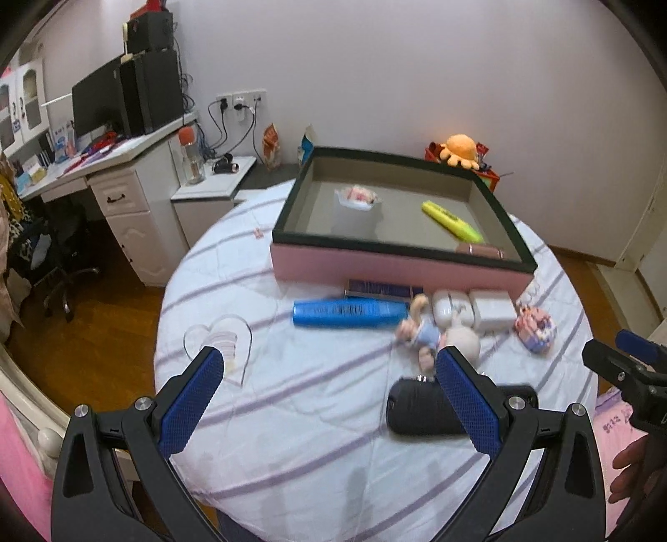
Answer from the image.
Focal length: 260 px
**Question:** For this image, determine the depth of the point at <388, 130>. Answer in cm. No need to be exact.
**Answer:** about 105 centimetres

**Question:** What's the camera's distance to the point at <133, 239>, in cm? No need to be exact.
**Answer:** about 89 centimetres

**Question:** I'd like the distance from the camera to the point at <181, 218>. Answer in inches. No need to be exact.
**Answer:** about 40 inches

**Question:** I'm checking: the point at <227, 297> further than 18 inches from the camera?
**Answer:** nope

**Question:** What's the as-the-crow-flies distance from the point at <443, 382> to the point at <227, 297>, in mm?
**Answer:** about 209 millimetres

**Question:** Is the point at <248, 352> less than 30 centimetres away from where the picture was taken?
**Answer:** yep

